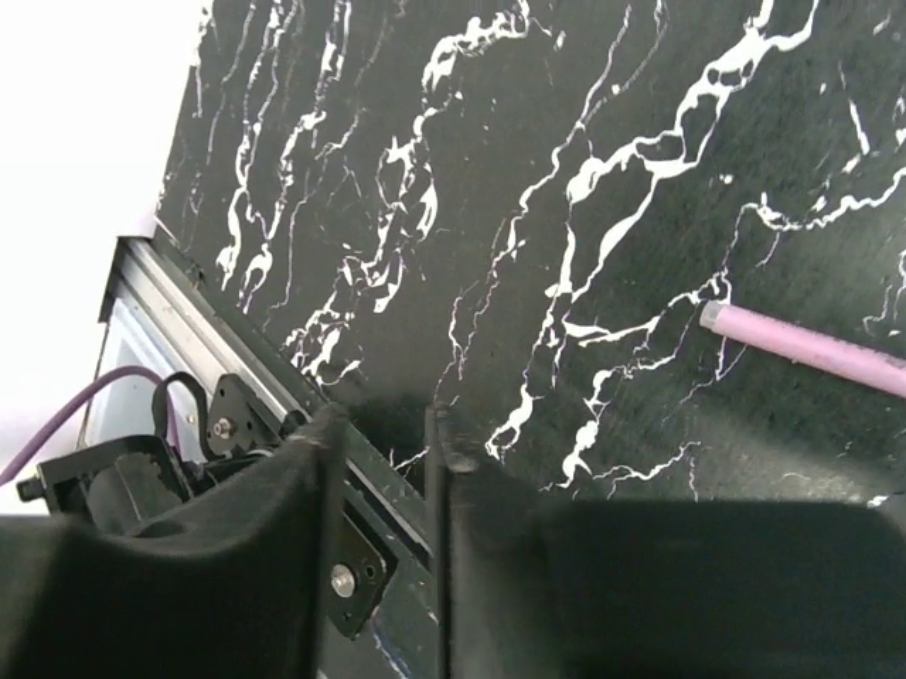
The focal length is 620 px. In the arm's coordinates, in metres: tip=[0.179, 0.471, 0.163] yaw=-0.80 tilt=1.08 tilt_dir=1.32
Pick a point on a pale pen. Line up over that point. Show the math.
Pale pen: pixel (855, 365)
Where the gripper would land: (633, 382)
Offset right in the image ≈ 0.077 m
Offset up in the image ≈ 0.010 m
Image right, in the arm's axes = (cos(yaw), sin(yaw)) = (cos(-0.80), sin(-0.80)) = (0.697, -0.717)
Image up, in the arm's axes = (-sin(yaw), cos(yaw)) = (0.717, 0.697)
Move = offset right · image right + offset up · image up = 0.077 · (0.697, -0.717) + 0.010 · (0.717, 0.697) = (0.061, -0.048) m
Goal = tip + move = (0.179, 0.471) + (0.061, -0.048) = (0.240, 0.423) m
Distance to move = √(0.061² + (-0.048)²) = 0.078 m
Already lined up (within 0.02 m)? 0.078 ≥ 0.02, so no
